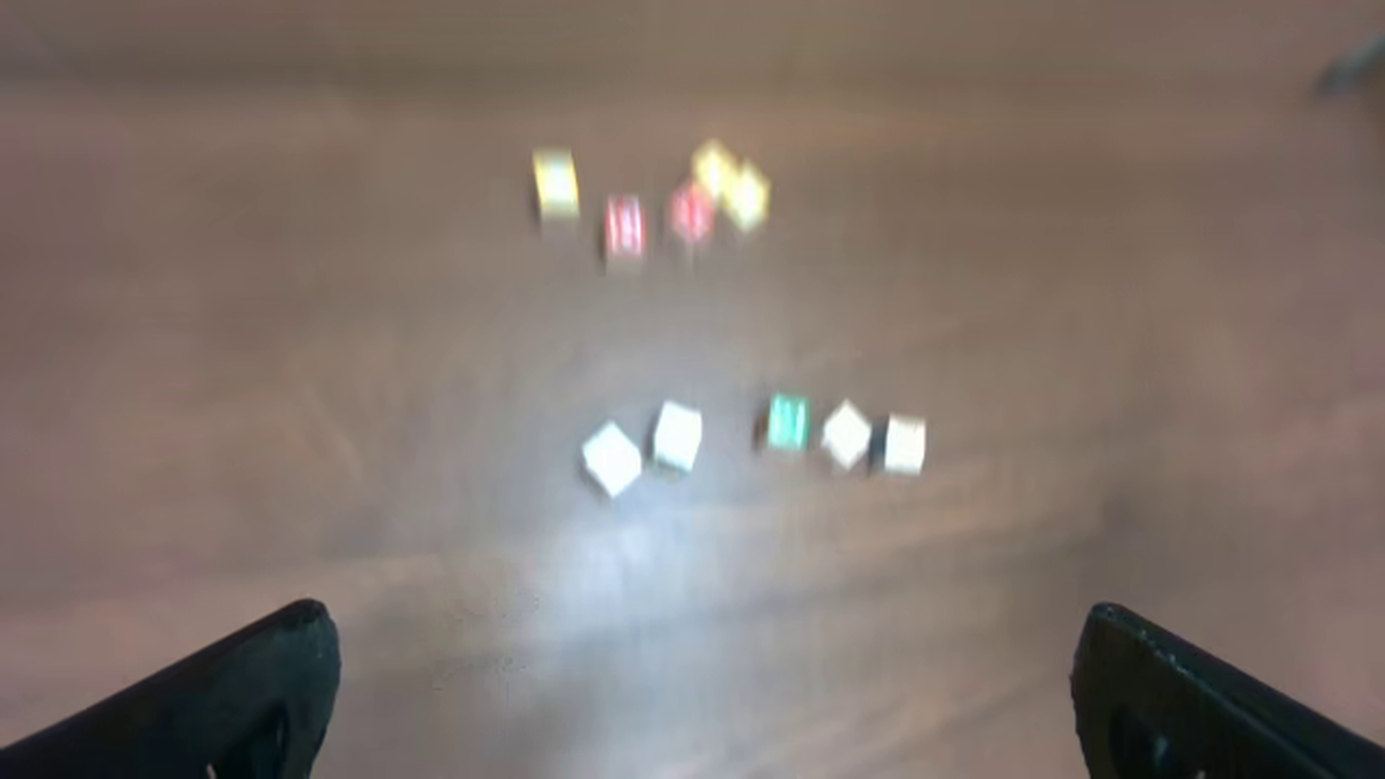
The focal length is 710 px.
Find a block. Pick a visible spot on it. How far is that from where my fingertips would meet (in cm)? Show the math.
Where the fingertips would meet: pixel (689, 640), depth ≈ 9.5 cm
Block: pixel (613, 457), depth ≈ 48.3 cm
Forward = object depth - fingertip depth = 48.3 - 9.5 = 38.8 cm
Right of the fingertips ≈ -5.6 cm
Down from the fingertips ≈ 1.2 cm
Total distance = sqrt(forward^2 + right^2 + down^2) = sqrt(38.8^2 + (-5.6)^2 + 1.2^2) = 39.2 cm
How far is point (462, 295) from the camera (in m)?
0.525
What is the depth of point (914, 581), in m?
0.535
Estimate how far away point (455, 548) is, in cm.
47.1
